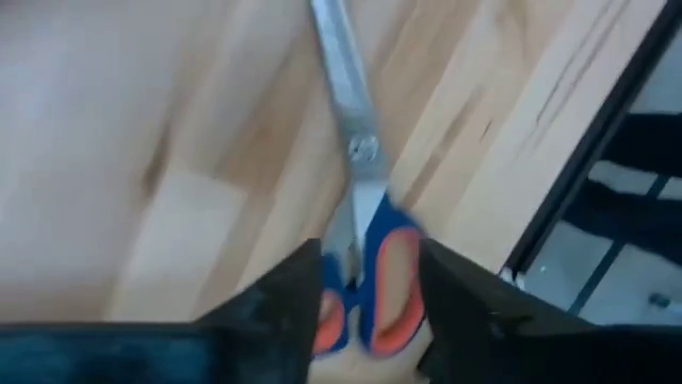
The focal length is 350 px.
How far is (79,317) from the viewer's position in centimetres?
14.6

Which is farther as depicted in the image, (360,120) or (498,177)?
(498,177)

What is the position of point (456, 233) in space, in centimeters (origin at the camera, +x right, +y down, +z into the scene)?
(6.3, 2.1, 19.2)

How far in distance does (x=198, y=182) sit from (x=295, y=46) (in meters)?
0.07

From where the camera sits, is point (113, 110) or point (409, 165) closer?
point (113, 110)

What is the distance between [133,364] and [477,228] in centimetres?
18.8

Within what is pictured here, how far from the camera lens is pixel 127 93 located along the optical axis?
12.7 centimetres

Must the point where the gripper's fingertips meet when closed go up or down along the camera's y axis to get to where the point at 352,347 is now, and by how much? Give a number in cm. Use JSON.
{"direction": "down", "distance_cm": 6.7}

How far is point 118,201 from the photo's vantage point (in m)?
0.14

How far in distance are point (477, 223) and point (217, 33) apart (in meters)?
0.16

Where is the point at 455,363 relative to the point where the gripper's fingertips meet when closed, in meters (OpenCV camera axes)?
(0.015, 0.018, -0.033)

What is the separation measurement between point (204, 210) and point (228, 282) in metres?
0.04

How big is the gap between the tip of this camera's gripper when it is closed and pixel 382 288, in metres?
0.09

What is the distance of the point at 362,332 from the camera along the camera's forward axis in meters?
0.19

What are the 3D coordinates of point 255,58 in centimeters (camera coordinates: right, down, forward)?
(-3.5, -5.4, 13.6)

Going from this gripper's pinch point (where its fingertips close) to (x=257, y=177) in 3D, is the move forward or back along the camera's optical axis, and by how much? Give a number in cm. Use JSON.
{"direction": "forward", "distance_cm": 4.1}

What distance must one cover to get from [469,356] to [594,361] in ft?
0.11

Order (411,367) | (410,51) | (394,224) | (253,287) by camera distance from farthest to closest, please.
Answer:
(411,367), (394,224), (410,51), (253,287)

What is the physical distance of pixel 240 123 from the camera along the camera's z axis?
0.14 metres

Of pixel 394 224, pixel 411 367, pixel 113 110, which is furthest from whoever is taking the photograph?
pixel 411 367

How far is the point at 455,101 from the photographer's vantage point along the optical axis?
0.17 m

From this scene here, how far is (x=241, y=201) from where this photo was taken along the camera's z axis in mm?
152

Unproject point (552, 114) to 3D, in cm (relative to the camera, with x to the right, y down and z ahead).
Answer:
(11.4, -4.4, 18.7)

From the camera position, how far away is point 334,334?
186 millimetres

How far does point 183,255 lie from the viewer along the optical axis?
15.1cm

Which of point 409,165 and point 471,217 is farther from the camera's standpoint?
point 471,217

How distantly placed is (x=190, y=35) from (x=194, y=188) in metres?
0.06
